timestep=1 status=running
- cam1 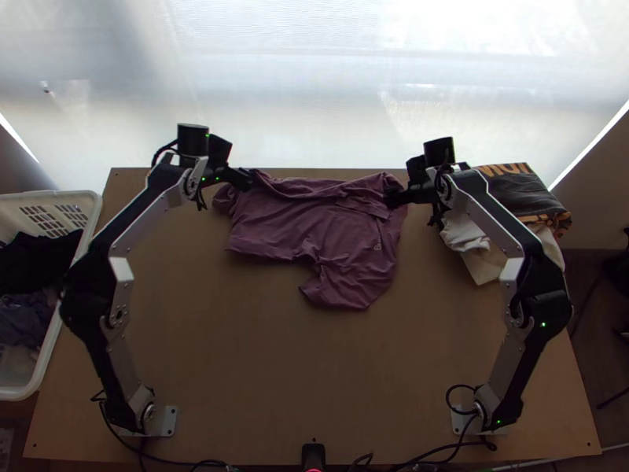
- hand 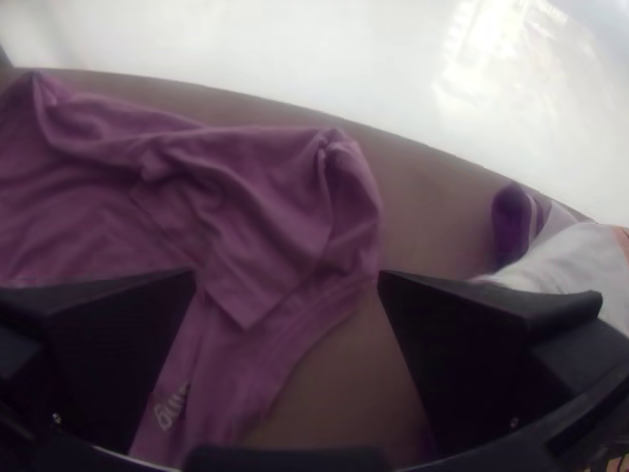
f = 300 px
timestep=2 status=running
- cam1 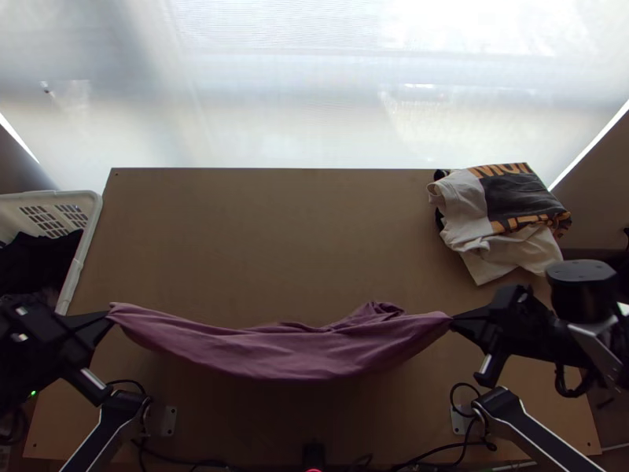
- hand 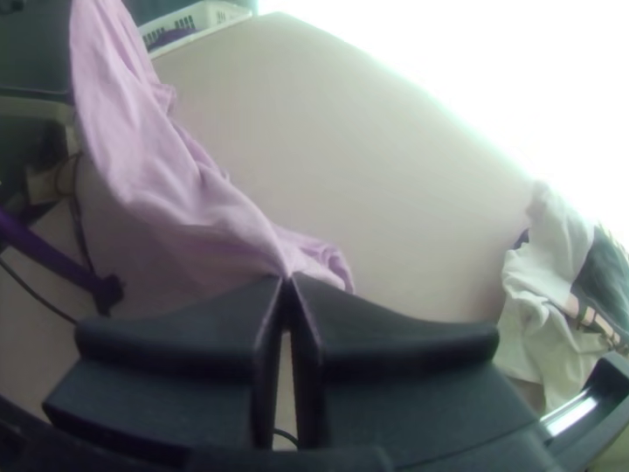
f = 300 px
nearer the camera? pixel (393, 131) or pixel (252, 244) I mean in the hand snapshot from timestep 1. pixel (252, 244)
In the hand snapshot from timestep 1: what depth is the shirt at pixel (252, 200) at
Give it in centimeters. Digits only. 21.2
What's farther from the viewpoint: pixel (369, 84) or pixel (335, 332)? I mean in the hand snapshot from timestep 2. pixel (369, 84)
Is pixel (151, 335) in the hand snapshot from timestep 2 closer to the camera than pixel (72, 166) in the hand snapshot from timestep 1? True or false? True.
